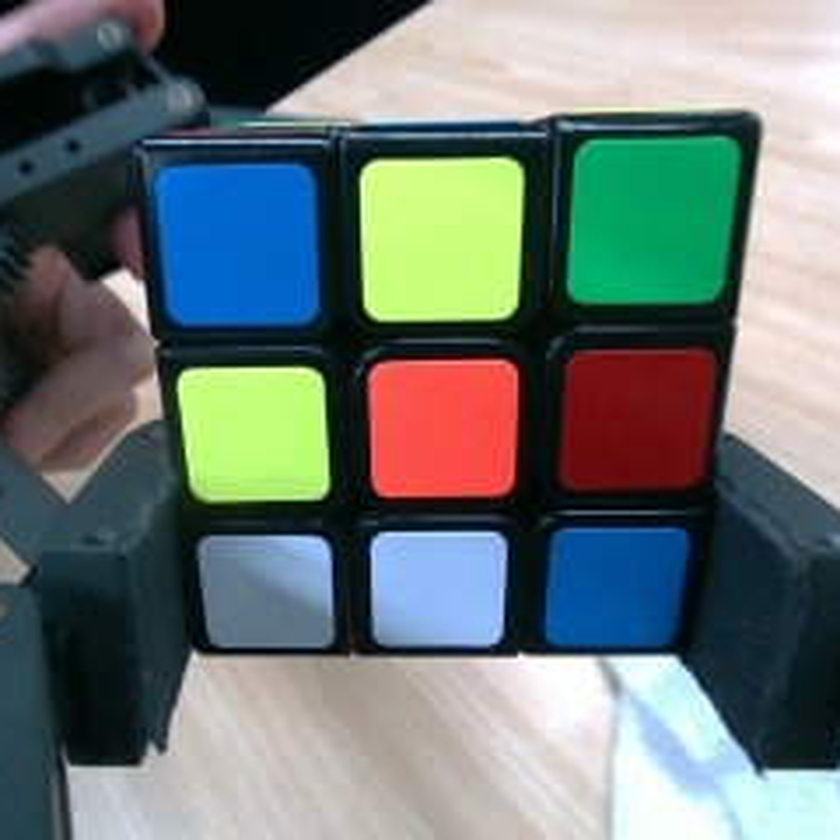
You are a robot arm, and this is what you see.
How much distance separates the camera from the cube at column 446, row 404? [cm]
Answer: The cube at column 446, row 404 sits about 7.8 cm away.
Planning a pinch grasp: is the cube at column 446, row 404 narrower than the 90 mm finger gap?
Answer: yes
